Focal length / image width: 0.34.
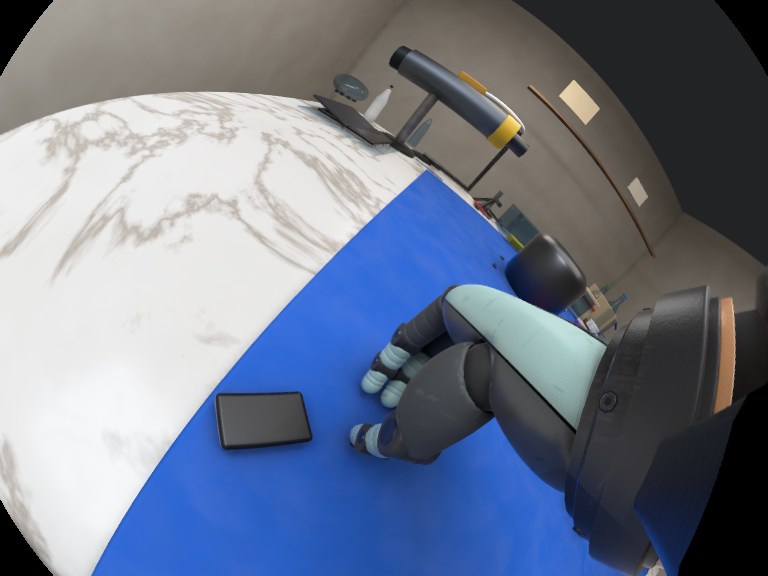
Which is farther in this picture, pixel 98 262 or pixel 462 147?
pixel 462 147

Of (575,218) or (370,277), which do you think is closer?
(370,277)

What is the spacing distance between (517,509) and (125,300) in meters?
0.357

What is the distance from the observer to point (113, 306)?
0.333 feet

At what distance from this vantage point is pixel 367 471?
0.441 ft

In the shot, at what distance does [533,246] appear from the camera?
1.749 feet

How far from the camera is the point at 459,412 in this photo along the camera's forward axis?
7.0 cm

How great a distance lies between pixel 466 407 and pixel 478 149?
2.779 meters

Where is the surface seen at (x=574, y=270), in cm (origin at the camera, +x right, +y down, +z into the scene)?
(40.7, -3.7, 46.2)

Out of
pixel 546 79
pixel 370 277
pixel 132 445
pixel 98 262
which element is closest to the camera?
pixel 132 445

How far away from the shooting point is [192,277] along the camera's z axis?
6.05 inches

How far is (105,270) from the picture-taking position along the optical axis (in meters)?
0.106

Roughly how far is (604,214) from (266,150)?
3263mm

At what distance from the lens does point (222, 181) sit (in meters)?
0.233

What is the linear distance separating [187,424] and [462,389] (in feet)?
0.430

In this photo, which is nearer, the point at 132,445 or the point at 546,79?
the point at 132,445

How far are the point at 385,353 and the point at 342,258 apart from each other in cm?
12.7

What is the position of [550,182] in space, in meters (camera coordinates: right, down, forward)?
(1.725, -1.093, 2.210)

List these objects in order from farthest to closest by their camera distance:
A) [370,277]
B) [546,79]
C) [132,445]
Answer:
1. [546,79]
2. [370,277]
3. [132,445]

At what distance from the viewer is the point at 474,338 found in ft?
0.269

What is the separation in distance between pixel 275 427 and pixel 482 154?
2.794 metres

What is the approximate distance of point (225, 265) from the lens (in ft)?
0.585

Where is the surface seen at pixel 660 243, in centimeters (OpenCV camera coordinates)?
(339.8, -54.7, 192.9)
